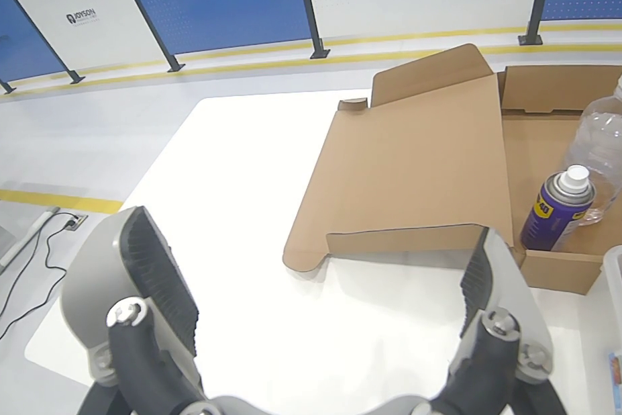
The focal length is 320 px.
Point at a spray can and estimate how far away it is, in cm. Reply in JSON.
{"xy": [566, 196], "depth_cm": 28.5}
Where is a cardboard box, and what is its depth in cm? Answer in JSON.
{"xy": [453, 146], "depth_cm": 41.8}
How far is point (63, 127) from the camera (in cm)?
280.0
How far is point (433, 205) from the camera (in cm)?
37.6
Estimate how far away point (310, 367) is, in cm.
34.0
